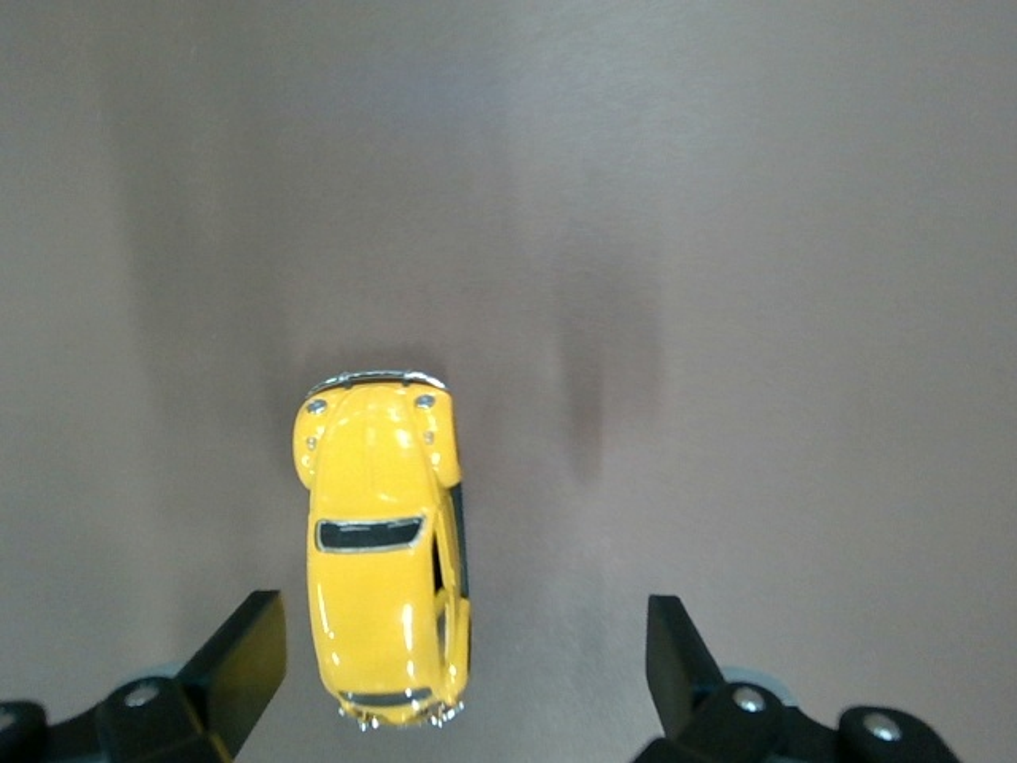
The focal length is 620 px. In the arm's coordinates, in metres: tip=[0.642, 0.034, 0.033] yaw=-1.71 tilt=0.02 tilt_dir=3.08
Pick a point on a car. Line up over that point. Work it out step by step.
Car: at (386, 547)
Spot straight below the gripper: (477, 556)
Error right in the picture ≈ -0.021 m
Error up in the picture ≈ 0.019 m
Picture right, in the arm's axes = (cos(yaw), sin(yaw)) = (cos(-1.71), sin(-1.71)) = (-0.139, -0.990)
Picture up, in the arm's axes = (-sin(yaw), cos(yaw)) = (0.990, -0.139)
Move = error right × picture right + error up × picture up = -0.021 × (-0.139, -0.990) + 0.019 × (0.990, -0.139) = (0.022, 0.018) m
Target = tip + move = (0.642, 0.034) + (0.022, 0.018) = (0.664, 0.052) m
Length of the move = √(0.022² + 0.018²) = 0.028 m
Already lined up (within 0.02 m)? 0.028 ≥ 0.02, so no
